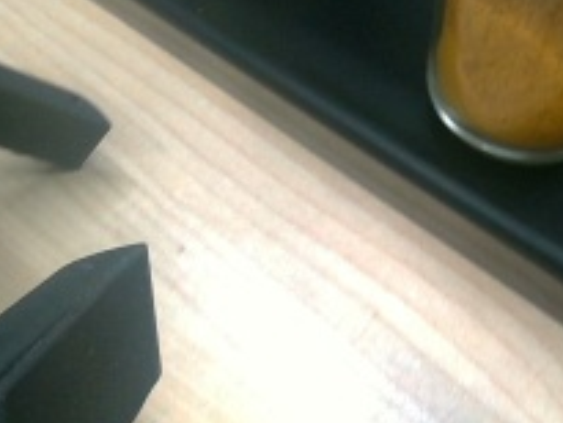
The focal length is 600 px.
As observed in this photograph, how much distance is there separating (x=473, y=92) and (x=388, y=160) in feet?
0.11

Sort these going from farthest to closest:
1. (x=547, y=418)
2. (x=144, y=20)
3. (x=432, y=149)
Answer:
1. (x=144, y=20)
2. (x=432, y=149)
3. (x=547, y=418)

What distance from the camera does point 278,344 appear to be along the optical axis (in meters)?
0.16

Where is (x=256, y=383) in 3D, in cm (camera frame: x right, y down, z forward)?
(-0.6, 4.4, 15.3)

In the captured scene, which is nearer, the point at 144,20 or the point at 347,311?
the point at 347,311

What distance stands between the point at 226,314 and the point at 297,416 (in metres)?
0.04

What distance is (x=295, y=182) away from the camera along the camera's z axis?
0.19m

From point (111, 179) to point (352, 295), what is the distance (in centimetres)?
8.7

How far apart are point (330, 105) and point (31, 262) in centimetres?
10.1

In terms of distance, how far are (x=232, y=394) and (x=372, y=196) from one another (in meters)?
0.07

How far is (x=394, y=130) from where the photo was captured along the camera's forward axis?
184mm

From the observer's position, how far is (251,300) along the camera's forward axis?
6.56 inches

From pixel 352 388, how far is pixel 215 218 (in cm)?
6.7

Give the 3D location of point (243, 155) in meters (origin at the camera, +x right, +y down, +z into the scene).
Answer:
(-0.011, -0.018, 0.197)

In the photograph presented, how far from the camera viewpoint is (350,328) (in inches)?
6.22

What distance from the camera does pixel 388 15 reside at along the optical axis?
0.21 meters

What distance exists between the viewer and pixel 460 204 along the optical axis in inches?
6.62

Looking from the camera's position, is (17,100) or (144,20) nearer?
(17,100)

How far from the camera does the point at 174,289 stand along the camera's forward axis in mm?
172

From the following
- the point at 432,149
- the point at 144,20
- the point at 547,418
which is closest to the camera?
the point at 547,418

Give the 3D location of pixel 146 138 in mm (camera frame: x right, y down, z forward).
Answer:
(-43, -24, 207)

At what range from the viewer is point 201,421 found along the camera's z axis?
14.9cm
